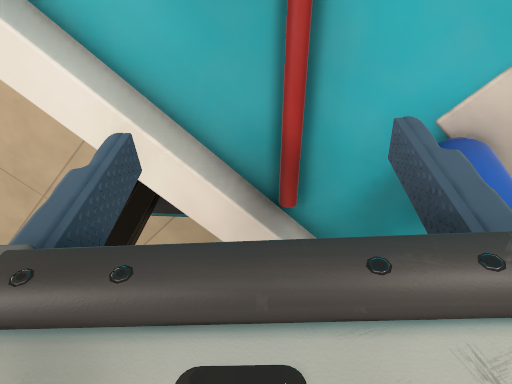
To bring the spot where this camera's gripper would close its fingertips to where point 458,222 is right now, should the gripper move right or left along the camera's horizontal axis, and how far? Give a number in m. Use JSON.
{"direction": "right", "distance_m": 0.053}

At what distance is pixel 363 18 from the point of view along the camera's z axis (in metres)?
0.184

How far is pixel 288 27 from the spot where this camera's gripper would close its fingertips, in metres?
0.064

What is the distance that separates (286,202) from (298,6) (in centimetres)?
11.4

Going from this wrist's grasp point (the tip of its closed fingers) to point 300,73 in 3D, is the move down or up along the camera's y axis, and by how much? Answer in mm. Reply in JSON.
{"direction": "up", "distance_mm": 41}

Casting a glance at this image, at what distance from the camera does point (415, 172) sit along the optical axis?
0.427ft

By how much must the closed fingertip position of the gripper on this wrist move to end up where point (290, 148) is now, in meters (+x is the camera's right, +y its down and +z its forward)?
(0.018, -0.005, 0.053)

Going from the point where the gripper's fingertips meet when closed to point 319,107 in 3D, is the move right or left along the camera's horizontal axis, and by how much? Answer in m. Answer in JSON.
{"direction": "right", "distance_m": 0.034}

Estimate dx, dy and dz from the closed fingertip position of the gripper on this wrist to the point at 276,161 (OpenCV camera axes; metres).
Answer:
(0.011, 0.001, 0.073)

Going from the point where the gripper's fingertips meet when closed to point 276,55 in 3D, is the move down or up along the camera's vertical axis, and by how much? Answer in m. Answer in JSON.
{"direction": "up", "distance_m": 0.053}

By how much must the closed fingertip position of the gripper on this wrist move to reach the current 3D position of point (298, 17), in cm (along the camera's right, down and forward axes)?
(1.8, -6.2, 1.3)

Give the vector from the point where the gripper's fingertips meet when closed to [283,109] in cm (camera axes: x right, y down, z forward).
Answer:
(1.3, -2.6, 4.4)

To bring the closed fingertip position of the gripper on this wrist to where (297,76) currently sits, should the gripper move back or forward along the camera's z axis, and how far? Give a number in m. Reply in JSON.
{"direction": "forward", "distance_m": 0.029}

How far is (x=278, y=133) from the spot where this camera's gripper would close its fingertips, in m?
0.064

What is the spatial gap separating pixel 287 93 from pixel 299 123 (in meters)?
0.019

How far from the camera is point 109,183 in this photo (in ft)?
0.445

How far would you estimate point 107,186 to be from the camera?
134 millimetres

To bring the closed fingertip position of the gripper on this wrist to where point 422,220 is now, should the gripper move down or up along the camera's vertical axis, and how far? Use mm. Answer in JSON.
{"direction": "down", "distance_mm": 30}

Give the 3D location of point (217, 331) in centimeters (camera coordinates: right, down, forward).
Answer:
(-0.6, 2.3, 6.1)
